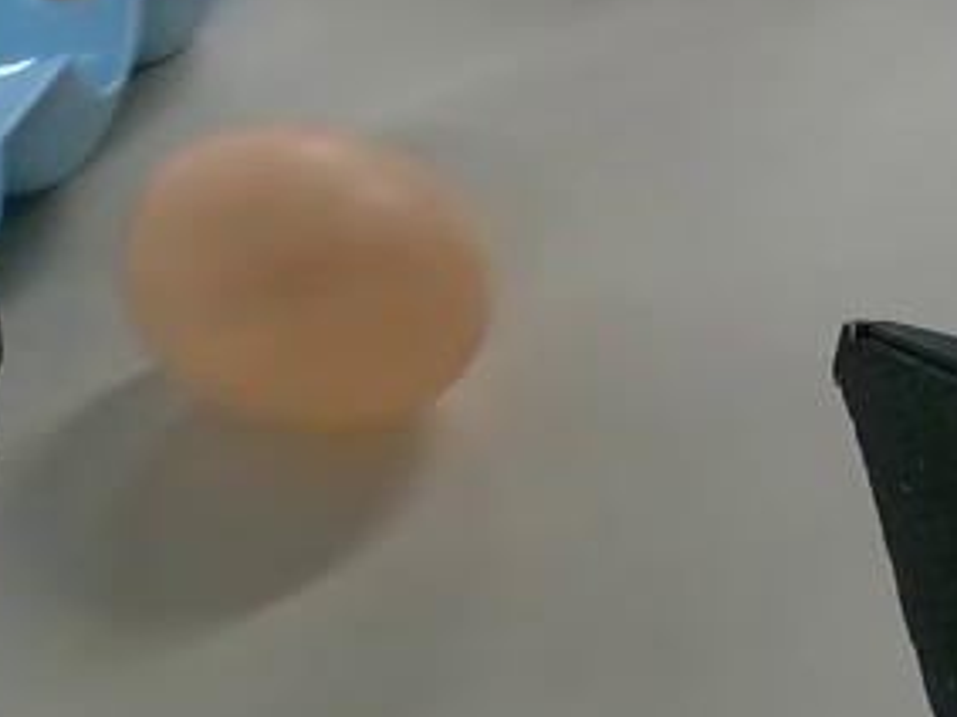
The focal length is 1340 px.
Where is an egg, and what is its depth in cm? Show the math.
Pixel: (309, 285)
Endpoints: (126, 279), (488, 279)
Apparent span = 488 − 126 = 362 px
Physical span ≈ 4.7 cm
Distance = focal length × physical span ÷ apparent span = 1340 × 4.7 ÷ 362 = 17.4 cm
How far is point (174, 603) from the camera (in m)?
0.161
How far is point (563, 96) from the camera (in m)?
0.230
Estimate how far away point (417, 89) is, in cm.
24.0
